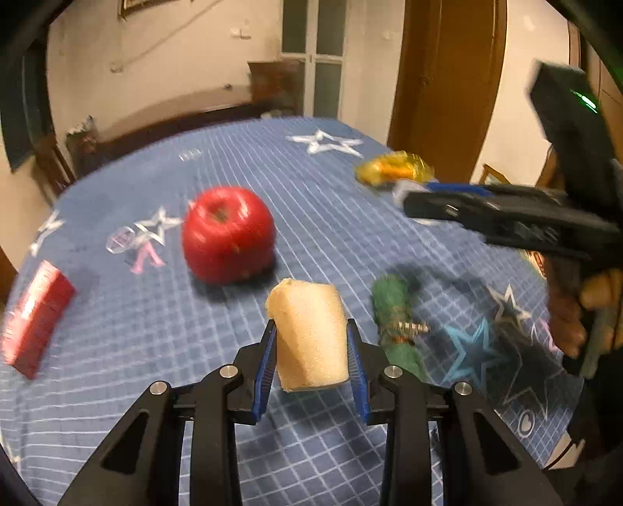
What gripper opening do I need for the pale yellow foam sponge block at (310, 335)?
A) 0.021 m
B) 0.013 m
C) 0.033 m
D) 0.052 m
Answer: C)
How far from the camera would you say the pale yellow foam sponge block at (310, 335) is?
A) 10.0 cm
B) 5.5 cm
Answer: A)
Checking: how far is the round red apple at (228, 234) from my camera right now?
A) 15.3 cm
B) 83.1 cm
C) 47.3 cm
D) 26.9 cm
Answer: A)
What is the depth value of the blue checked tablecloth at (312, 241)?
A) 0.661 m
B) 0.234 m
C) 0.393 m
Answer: B)
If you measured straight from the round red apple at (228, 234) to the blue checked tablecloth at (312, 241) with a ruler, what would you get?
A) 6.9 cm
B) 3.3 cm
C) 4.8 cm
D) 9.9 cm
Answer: D)
